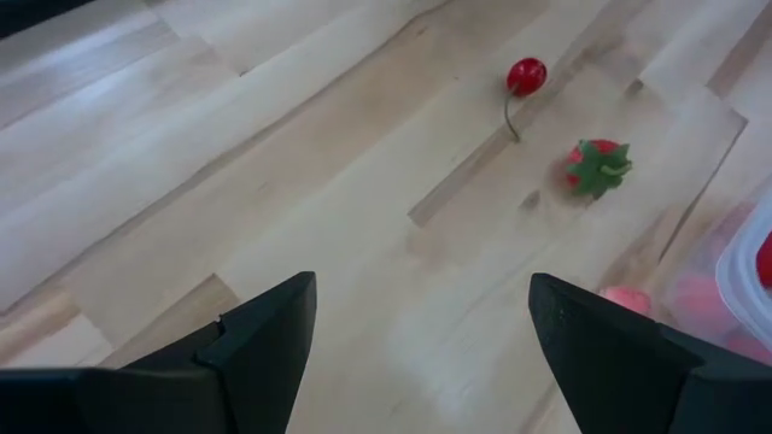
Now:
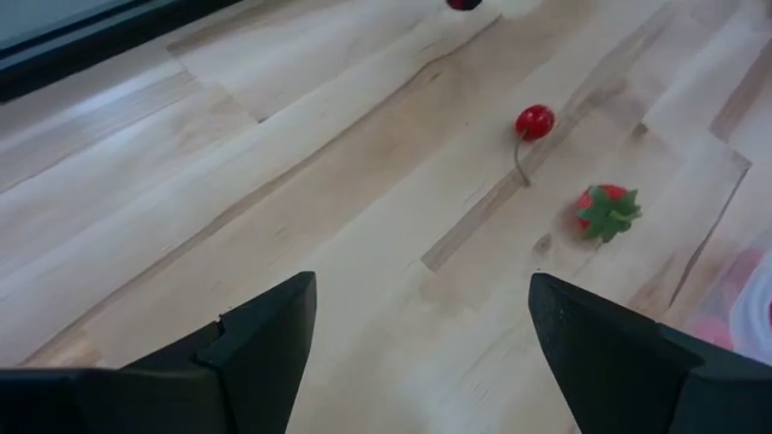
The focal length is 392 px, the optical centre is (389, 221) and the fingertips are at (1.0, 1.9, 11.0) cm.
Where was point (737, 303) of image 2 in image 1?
[723, 256]
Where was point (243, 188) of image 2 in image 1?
[225, 142]
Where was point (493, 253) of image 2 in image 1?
[481, 209]
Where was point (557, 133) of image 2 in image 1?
[550, 88]
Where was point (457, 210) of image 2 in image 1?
[445, 166]
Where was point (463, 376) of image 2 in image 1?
[450, 330]
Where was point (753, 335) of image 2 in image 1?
[739, 285]
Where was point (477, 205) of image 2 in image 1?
[465, 161]
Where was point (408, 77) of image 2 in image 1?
[394, 32]
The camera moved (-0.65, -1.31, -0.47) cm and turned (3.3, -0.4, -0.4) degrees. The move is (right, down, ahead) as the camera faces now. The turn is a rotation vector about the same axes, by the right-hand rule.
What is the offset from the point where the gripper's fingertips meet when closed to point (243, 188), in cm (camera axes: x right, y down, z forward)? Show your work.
In image 1: (225, 142)
Lens distortion: small
With the camera's turn undone = (225, 142) rotated by (-3.3, 0.4, 0.4) degrees = (230, 164)
Shift in y = 164 - 188 = -24 px
Pixels from centre = 164 - 221 = -57 px
Depth = (focal length * move down - pixels from centre * move ahead) / shift = (392 * (-1.31) - (-57) * (-0.47)) / (-24) = (-513.52 - 26.79) / (-24) = -540.31 / (-24) = 22.5 cm
Right of the camera = (x - centre x) * depth / focal length = (243 - 389) * 22.5 / 392 = -8.4 cm
Down from the camera = (y - centre y) * depth / focal length = (188 - 221) * 22.5 / 392 = -1.9 cm
From the fingertips = (right, down, depth) - fingertips = (-8.4, -1.9, 22.5) - (1.0, 1.9, 11.0) = (-9.4, -3.8, 11.5) cm
If I closed now, would that point be between the fingertips? no
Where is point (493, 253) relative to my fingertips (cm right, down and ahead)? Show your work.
In image 1: (481, 209)
Lens distortion: small
With the camera's turn undone = (481, 209) rotated by (-3.3, 0.4, 0.4) degrees = (484, 232)
Shift in y = 232 - 253 = -21 px
Pixels from centre = 232 - 221 = 11 px
Depth = (focal length * move down - pixels from centre * move ahead) / shift = (392 * (-1.31) - 11 * (-0.47)) / (-21) = (-513.52 - (-5.17)) / (-21) = -508.35 / (-21) = 24.2 cm
Right of the camera = (x - centre x) * depth / focal length = (493 - 389) * 24.2 / 392 = 6.4 cm
Down from the camera = (y - centre y) * depth / focal length = (253 - 221) * 24.2 / 392 = 2.0 cm
From the fingertips = (right, down, depth) - fingertips = (6.4, 2.0, 24.2) - (1.0, 1.9, 11.0) = (5.4, 0.1, 13.2) cm
If I closed now, would that point be between the fingertips? no
